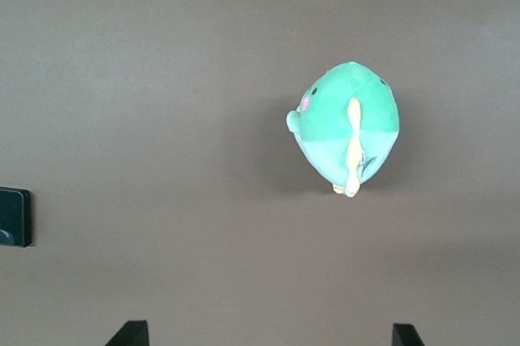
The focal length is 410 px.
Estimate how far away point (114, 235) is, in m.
0.605
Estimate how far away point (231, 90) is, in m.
0.566
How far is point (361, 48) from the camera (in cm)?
55.3
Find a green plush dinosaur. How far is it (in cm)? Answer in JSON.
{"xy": [346, 129], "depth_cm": 39.5}
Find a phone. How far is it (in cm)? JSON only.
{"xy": [2, 216], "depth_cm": 59.1}
